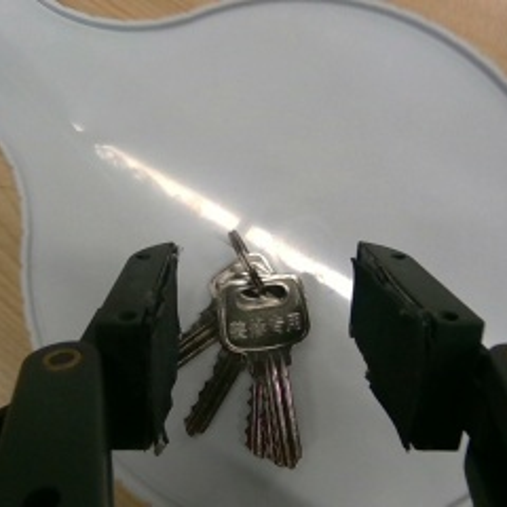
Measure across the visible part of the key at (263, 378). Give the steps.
True size ≈ 5.0 cm
Opposite edges: (263, 277), (263, 455)
Size in pixels = 455 - 277 = 178 px
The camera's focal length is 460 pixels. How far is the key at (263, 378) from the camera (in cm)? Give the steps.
Depth = focal length * true size / size in pixels = 460 * 5.0 / 178 = 12.9 cm
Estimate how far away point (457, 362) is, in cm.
7.1
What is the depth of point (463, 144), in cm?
14.4
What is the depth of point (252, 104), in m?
0.147
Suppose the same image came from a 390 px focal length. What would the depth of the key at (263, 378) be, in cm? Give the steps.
Depth = focal length * true size / size in pixels = 390 * 5.0 / 178 = 11.0 cm
